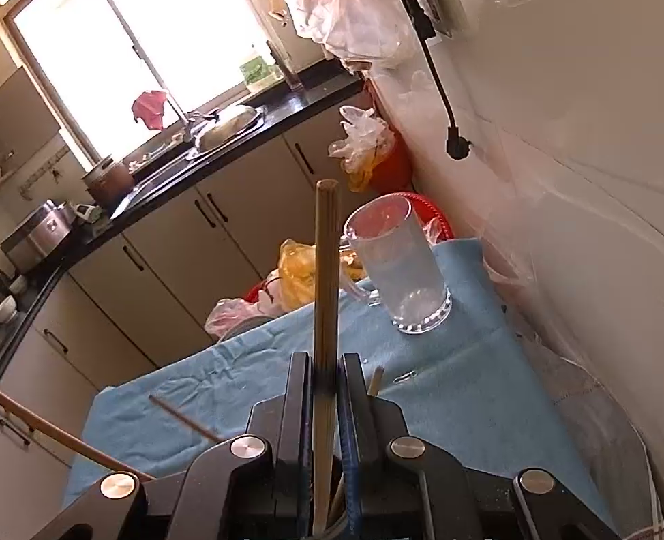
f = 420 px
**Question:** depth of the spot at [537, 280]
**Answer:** 0.61 m

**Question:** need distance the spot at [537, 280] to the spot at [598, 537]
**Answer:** 0.62 m

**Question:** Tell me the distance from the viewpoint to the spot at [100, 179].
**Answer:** 1.68 m

